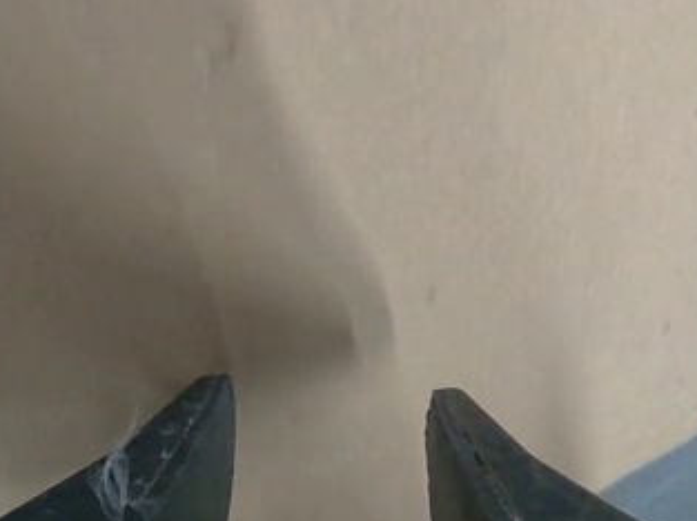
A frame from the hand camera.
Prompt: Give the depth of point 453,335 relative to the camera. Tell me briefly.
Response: It's roughly 16.8 cm from the lens.

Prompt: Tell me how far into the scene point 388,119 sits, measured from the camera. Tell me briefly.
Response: Depth: 13.9 cm.

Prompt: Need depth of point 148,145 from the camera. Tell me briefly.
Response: It's roughly 12.0 cm from the lens.

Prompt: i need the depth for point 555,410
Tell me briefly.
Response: It's about 19.8 cm away.

